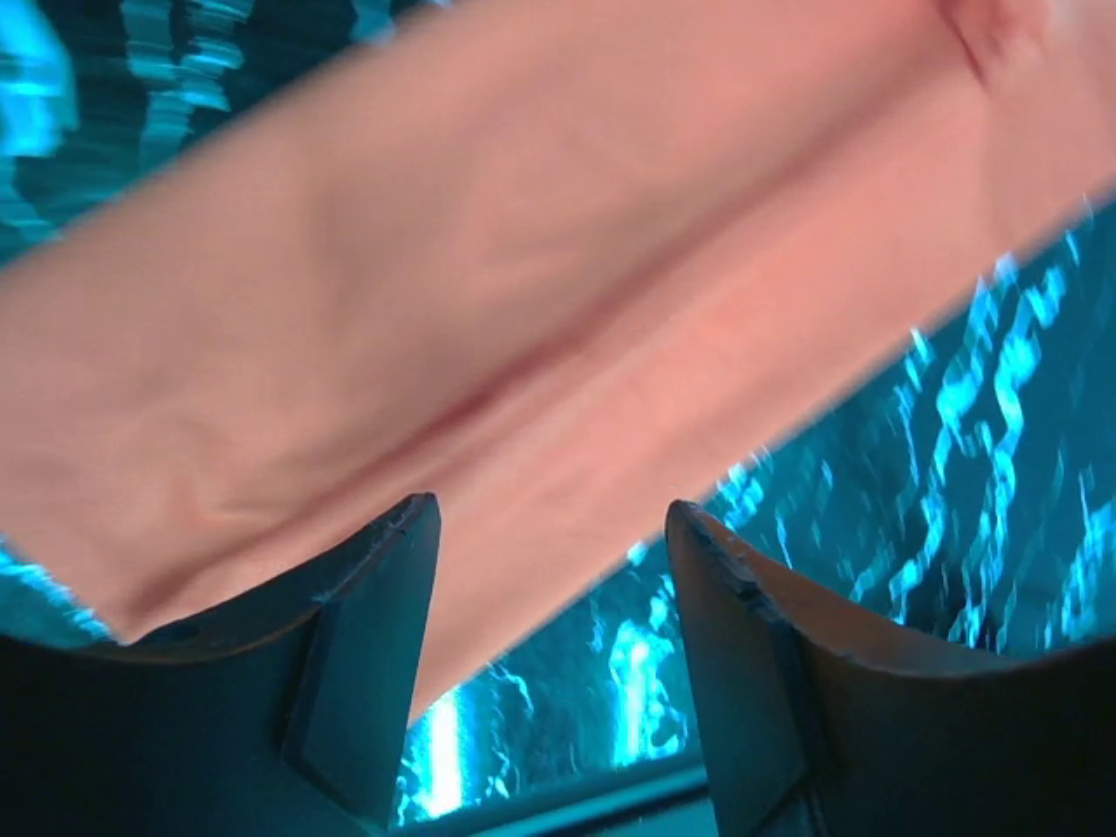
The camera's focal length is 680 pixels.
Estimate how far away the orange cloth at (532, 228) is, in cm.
25.9
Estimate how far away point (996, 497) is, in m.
0.39
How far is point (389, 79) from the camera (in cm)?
20.6
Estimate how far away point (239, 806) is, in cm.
6.4
